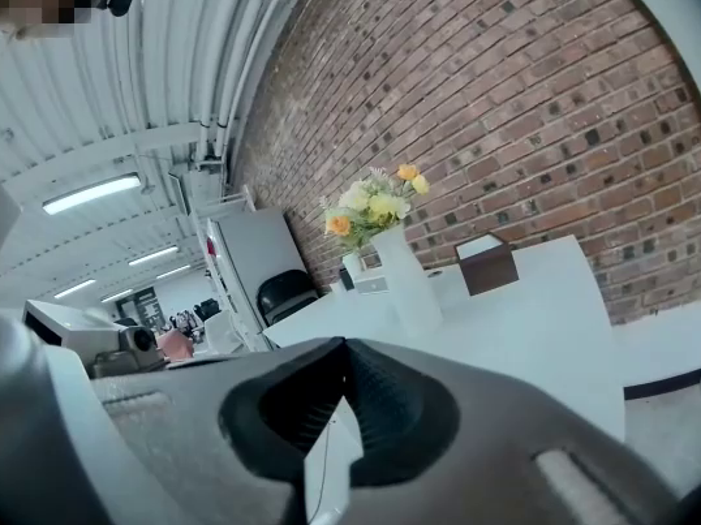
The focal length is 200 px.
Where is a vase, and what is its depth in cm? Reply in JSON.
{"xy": [411, 295], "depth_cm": 39.6}
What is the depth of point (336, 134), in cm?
99.0
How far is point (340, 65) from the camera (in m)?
0.80
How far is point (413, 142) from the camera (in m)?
0.71
